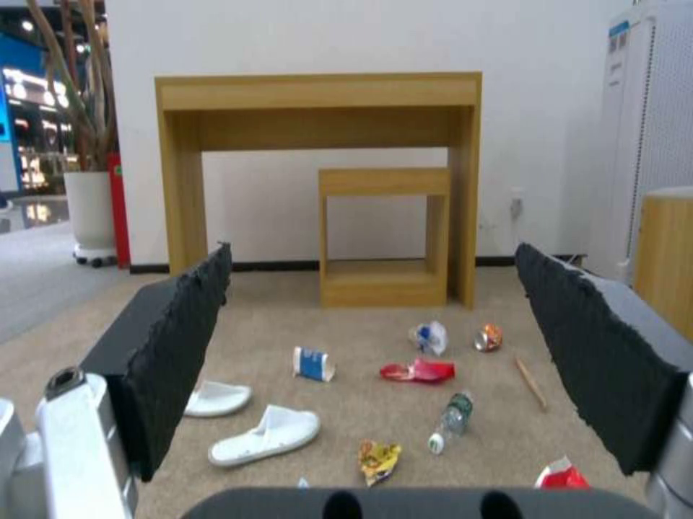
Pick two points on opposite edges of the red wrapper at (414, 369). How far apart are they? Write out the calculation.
Actual size ≈ 22.0 cm
Endpoints: (381, 368), (454, 371)
Size in pixels = √((454 − 381)² + (371 − 368)²) = 73 px
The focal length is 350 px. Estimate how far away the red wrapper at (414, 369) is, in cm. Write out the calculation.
Depth = focal length × actual size ÷ size in pixels = 350 × 22.0 ÷ 73 = 105.5 cm
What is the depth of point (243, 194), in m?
2.137
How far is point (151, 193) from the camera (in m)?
2.098
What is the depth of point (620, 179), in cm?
166.9
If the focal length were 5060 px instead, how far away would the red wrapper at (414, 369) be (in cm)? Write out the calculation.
Depth = focal length × actual size ÷ size in pixels = 5060 × 22.0 ÷ 73 = 1524.9 cm
